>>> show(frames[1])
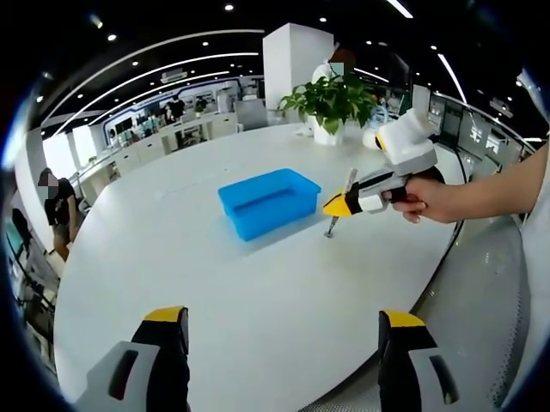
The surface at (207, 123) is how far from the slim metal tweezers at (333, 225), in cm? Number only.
286.3

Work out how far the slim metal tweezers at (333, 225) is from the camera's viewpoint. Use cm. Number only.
30.0

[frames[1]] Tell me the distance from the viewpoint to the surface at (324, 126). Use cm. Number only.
62.5

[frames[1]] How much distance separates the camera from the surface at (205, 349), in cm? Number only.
16.6

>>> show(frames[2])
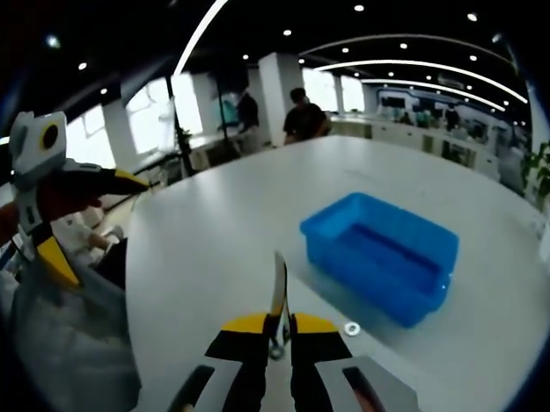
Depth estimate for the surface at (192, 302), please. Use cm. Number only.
18.5

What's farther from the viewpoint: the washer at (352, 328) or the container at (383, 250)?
container

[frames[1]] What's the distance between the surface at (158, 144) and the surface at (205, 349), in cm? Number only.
265.9

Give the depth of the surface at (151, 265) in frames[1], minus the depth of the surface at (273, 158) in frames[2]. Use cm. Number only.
-44.8

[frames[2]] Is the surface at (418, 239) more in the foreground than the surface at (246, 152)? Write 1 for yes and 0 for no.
1

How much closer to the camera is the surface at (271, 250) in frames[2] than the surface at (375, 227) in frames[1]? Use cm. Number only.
6.3

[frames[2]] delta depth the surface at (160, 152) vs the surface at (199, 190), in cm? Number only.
30.7

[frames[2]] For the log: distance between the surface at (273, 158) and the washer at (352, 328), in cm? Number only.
65.1

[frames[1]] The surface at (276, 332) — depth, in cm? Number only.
18.8

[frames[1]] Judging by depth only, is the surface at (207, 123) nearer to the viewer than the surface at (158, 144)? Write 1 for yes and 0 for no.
0

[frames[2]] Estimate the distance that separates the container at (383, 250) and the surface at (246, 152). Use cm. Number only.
231.7

